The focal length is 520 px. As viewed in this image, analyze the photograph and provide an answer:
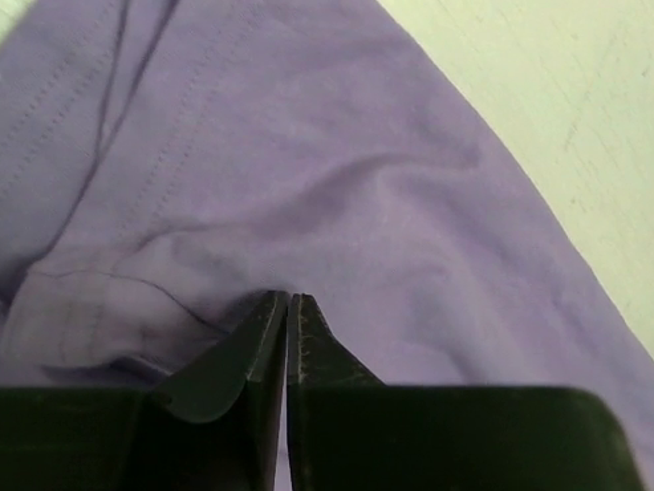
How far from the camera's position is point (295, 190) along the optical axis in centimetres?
16.5

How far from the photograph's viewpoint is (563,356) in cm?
26.4

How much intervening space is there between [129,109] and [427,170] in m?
0.102

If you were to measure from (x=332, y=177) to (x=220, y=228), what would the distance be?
4.1 cm

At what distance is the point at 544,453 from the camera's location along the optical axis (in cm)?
3.2

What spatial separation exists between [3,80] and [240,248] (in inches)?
2.93

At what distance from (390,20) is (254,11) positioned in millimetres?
47

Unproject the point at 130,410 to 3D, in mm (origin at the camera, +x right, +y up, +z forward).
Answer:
(-13, -11, 33)

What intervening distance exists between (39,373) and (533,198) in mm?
191

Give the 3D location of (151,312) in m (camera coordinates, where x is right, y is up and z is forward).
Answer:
(-0.050, -0.019, 0.146)

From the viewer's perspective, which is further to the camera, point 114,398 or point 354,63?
point 354,63

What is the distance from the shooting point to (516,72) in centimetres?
21.1

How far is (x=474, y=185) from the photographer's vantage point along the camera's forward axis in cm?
19.8

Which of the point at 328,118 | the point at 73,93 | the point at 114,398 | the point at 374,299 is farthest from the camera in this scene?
the point at 374,299

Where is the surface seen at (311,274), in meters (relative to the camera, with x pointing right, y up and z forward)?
(-0.005, -0.009, 0.169)

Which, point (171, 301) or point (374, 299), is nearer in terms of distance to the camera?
point (171, 301)

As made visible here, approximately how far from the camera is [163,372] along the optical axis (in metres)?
0.148

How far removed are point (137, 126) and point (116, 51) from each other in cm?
2.0

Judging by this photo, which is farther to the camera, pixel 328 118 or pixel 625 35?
pixel 625 35

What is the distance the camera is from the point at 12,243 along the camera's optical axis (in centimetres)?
12.9

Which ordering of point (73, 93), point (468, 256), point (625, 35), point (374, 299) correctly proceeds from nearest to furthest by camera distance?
1. point (73, 93)
2. point (374, 299)
3. point (468, 256)
4. point (625, 35)

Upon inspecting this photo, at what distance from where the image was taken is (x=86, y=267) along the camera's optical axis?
137 mm

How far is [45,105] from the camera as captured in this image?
0.127 meters
